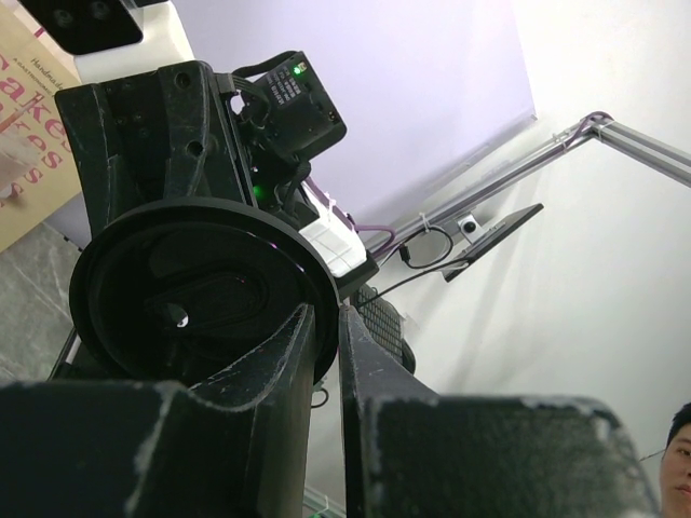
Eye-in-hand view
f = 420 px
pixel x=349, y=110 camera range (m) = 0.78
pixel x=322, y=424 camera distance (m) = 1.03
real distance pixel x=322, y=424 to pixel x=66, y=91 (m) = 0.96
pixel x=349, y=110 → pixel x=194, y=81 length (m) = 0.62
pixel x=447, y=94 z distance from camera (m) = 0.80
